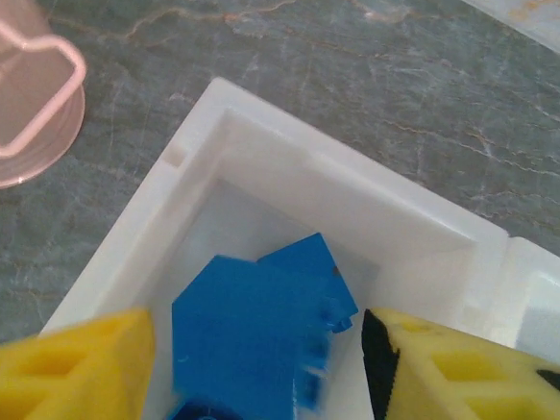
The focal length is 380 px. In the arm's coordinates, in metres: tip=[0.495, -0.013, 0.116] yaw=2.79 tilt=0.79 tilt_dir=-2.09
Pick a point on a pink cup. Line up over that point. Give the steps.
Pink cup: pixel (5, 84)
Where the gripper would land: (223, 323)
Error right in the image ≈ -0.089 m
Error up in the image ≈ 0.087 m
Image right, in the arm's axes = (cos(yaw), sin(yaw)) = (cos(2.79), sin(2.79)) = (-0.939, 0.344)
Image up, in the arm's axes = (-sin(yaw), cos(yaw)) = (-0.344, -0.939)
Move = error right × image right + error up × image up = -0.089 × (-0.939, 0.344) + 0.087 × (-0.344, -0.939) = (0.054, -0.112) m
New position = tip + move = (0.495, -0.013) + (0.054, -0.112) = (0.549, -0.125) m
Distance to move = √(0.054² + (-0.112)²) = 0.124 m
Lined up before moving (within 0.02 m)? 0.124 ≥ 0.02, so no
